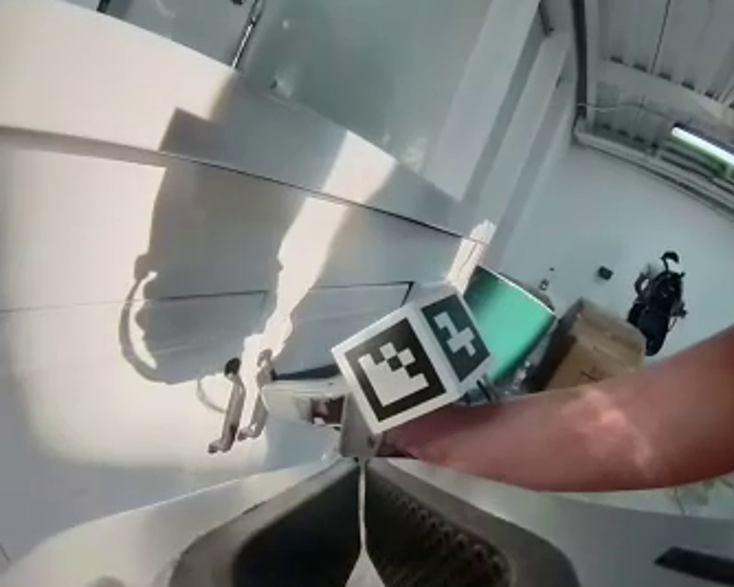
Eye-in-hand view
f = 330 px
**Report the depth value at the spot at pixel 535,315. [cm]**
95.5 cm

**If I drew a straight line from the spot at pixel 535,315 to the spot at pixel 365,216, how long would it be, in cm?**
81.6 cm

**Camera-to-spot at pixel 62,480 range, in cm?**
17.7 cm

**i need the depth for the spot at pixel 543,86
[cm]**
214.0 cm

**What is the Euclidean distance between the spot at pixel 62,480 and the spot at pixel 348,227, in cm?**
33.4 cm

**Check whether the spot at pixel 427,453 lies at a greater depth than the spot at pixel 348,227.**
nope

**Quick one: depth of the spot at pixel 135,350, in cm?**
19.5 cm

